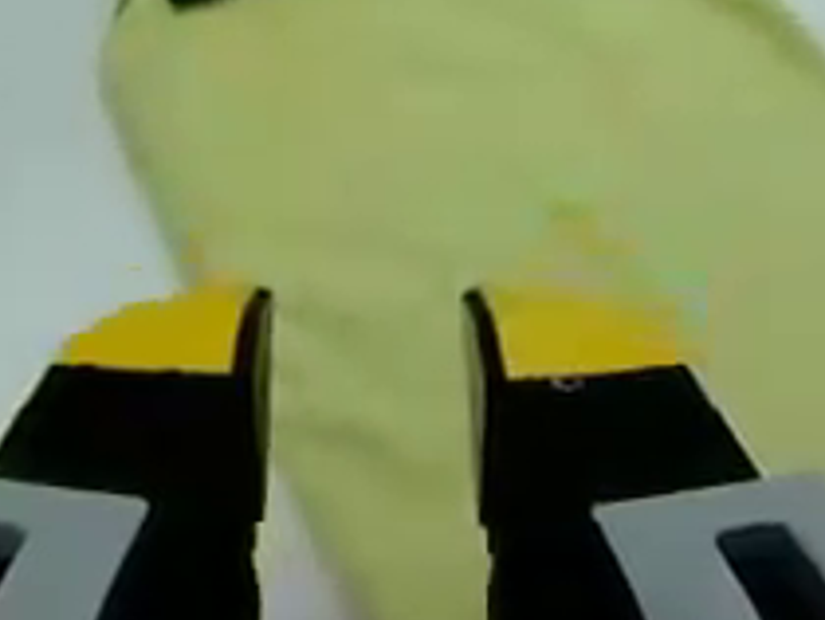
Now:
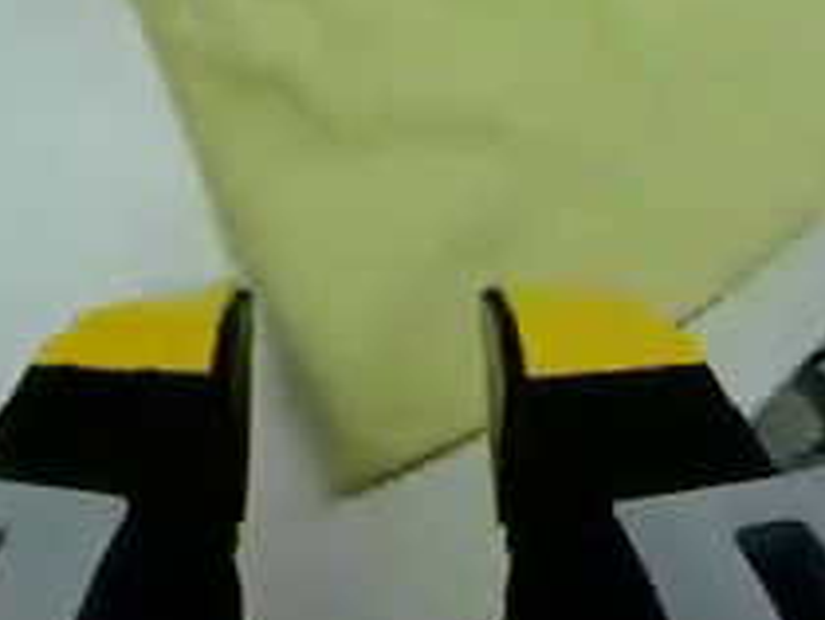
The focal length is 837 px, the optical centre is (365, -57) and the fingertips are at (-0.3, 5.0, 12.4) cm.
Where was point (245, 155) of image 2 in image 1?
[319, 478]
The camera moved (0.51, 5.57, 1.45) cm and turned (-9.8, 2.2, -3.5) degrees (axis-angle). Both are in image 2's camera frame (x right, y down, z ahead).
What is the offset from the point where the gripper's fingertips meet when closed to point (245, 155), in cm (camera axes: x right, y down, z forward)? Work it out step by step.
Match in image 1: (319, 478)
Lens distortion: too large to triangulate
Depth ~ 16.7 cm
Right of the camera = (x - centre x) * depth / focal length = (245 - 365) * 16.7 / 837 = -2.4 cm
Down from the camera = (y - centre y) * depth / focal length = (155 - (-57)) * 16.7 / 837 = 4.2 cm
From the fingertips = (right, down, depth) - fingertips = (-2.4, 4.2, 16.7) - (-0.3, 5.0, 12.4) = (-2.1, -0.8, 4.3) cm
Would the fingertips close on that exact spot? no
